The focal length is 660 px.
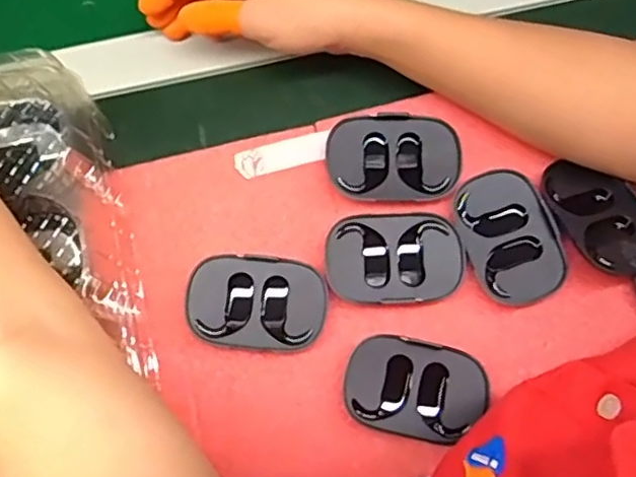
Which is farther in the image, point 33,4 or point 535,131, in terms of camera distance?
point 33,4

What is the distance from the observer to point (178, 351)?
41.9 cm

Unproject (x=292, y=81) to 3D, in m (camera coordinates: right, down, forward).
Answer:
(-0.018, -0.111, 0.467)

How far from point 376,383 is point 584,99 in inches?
8.49

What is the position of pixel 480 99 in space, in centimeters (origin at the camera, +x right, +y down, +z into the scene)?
(10.5, -9.0, 42.8)

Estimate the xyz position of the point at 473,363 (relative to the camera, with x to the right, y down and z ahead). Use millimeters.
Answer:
(96, 78, 406)

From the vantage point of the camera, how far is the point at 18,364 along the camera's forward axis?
0.268m

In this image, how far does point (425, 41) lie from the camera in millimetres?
417

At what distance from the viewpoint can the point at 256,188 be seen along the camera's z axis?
0.446 m

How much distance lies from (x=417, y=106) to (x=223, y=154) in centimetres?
13.7

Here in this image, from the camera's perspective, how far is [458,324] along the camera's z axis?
16.83 inches

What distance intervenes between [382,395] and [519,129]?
19.3 cm

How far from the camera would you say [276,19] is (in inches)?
16.32

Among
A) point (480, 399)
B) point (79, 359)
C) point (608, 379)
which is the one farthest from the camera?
point (480, 399)

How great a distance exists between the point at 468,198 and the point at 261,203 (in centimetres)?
13.8

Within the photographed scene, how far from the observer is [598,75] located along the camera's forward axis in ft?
1.316

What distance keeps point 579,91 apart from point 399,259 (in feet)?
0.493

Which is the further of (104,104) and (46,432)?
(104,104)

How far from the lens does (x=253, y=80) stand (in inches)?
18.43

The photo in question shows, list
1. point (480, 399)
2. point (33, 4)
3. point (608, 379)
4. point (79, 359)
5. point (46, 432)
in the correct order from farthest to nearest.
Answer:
point (33, 4), point (480, 399), point (608, 379), point (79, 359), point (46, 432)

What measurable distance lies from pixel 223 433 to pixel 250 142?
0.634 ft

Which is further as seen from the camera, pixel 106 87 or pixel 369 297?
pixel 106 87

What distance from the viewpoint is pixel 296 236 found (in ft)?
1.436
